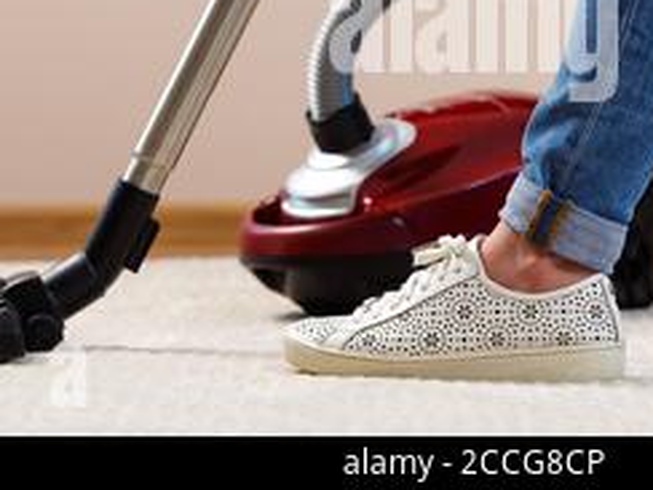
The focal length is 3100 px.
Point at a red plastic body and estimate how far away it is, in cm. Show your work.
Location: (413, 186)
Opposite edges: (244, 258), (533, 105)
Span in the image = √((533 − 244)² + (258 − 105)²) = 327 px
Physical span ≈ 30.3 cm
Depth = focal length × physical span ÷ span in the image = 3100 × 30.3 ÷ 327 = 287.2 cm
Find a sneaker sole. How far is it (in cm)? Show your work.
Location: (467, 365)
Opposite edges: (287, 360), (622, 368)
Span in the image = √((622 − 287)² + (368 − 360)²) = 335 px
Physical span ≈ 25.0 cm
Depth = focal length × physical span ÷ span in the image = 3100 × 25.0 ÷ 335 = 231.3 cm
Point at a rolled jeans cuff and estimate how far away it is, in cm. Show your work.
Location: (563, 226)
Opposite edges: (507, 196), (619, 255)
Span in the image = √((619 − 507)² + (255 − 196)²) = 127 px
Physical span ≈ 9.3 cm
Depth = focal length × physical span ÷ span in the image = 3100 × 9.3 ÷ 127 = 227.0 cm
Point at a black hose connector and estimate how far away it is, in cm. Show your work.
Location: (105, 250)
Opposite edges: (60, 309), (151, 194)
Span in the image = √((151 − 60)² + (309 − 194)²) = 147 px
Physical span ≈ 11.9 cm
Depth = focal length × physical span ÷ span in the image = 3100 × 11.9 ÷ 147 = 251.0 cm
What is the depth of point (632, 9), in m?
2.205
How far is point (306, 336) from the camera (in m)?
2.387
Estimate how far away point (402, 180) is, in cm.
287.1
